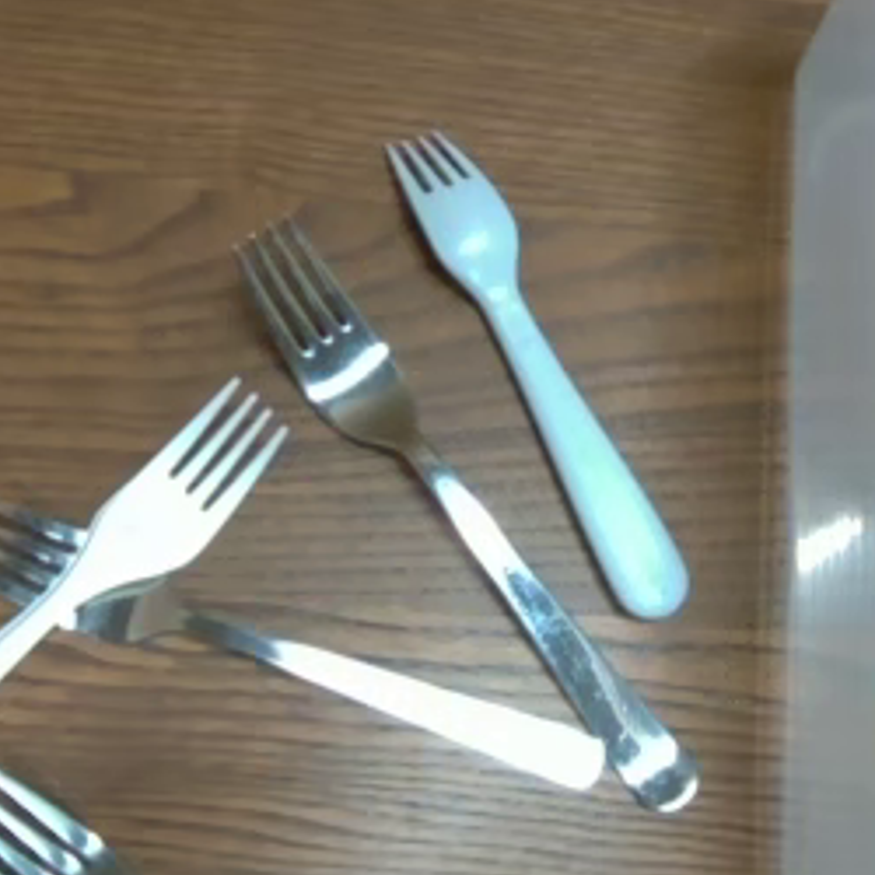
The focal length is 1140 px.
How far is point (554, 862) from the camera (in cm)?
29.9
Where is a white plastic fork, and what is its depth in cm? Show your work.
Location: (460, 208)
Edges: (421, 136), (671, 610)
Size in the image = √((671 − 421)² + (610 − 136)²) = 536 px
Real size ≈ 15.8 cm
Distance = focal length × real size / size in the image = 1140 × 15.8 / 536 = 33.6 cm
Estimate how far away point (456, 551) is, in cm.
31.5
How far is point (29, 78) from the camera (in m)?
0.329
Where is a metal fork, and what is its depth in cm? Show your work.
Location: (344, 365)
Edges: (249, 238), (669, 811)
Size in the image = √((669 − 249)² + (811 − 238)²) = 710 px
Real size ≈ 19.9 cm
Distance = focal length × real size / size in the image = 1140 × 19.9 / 710 = 32.0 cm
